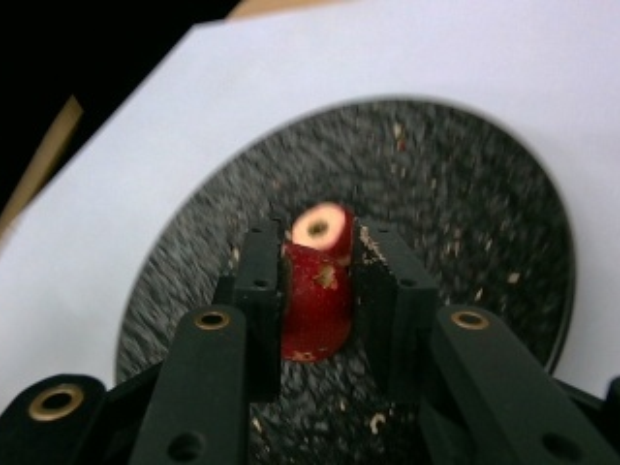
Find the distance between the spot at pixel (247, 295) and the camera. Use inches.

3.0in.

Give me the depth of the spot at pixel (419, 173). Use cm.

Roughly 19.5cm from the viewpoint.

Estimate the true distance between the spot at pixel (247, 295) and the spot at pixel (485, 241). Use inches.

Around 4.4in, point to point.

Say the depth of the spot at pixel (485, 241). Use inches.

It's roughly 6.2in from the lens.

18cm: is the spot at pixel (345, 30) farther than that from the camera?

Yes

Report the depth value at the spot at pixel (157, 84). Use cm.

Depth: 51.9cm.

